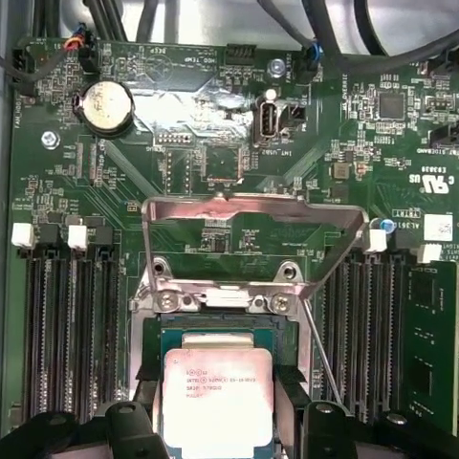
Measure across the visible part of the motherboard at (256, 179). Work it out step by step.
Real size ≈ 13.9 cm
Edge pixels: (252, 382), (259, 49)
Size in the image = √((259 - 252)² + (382 - 49)²) = 333 px
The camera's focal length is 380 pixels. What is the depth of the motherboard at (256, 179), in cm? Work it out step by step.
Depth = focal length × real size / size in the image = 380 × 13.9 / 333 = 15.9 cm
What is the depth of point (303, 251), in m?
0.163
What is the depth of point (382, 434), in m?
0.100
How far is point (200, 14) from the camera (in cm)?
17.7
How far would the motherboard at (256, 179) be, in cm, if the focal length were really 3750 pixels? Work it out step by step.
Depth = focal length × real size / size in the image = 3750 × 13.9 / 333 = 156.5 cm
